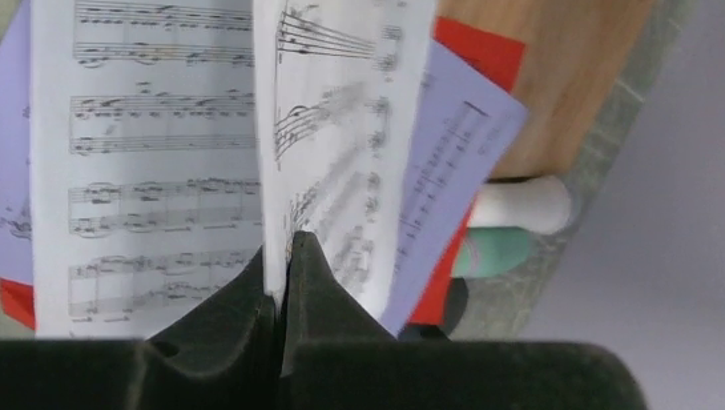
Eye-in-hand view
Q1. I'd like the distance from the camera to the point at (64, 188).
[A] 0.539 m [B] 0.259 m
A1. B

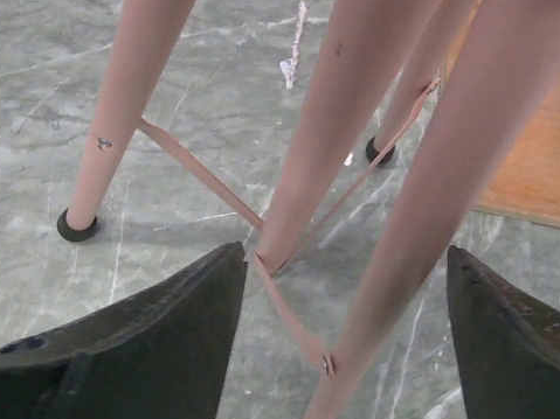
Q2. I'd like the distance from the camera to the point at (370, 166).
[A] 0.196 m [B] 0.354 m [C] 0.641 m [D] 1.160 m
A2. B

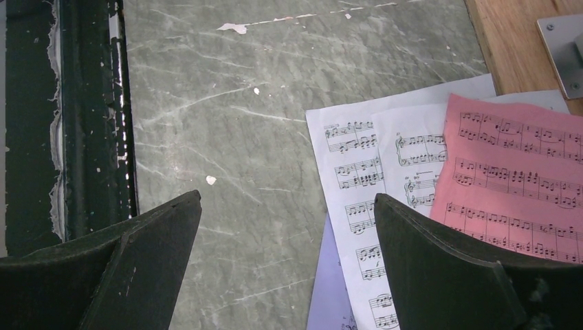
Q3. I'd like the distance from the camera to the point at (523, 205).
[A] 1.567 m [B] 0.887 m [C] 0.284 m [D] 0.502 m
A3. C

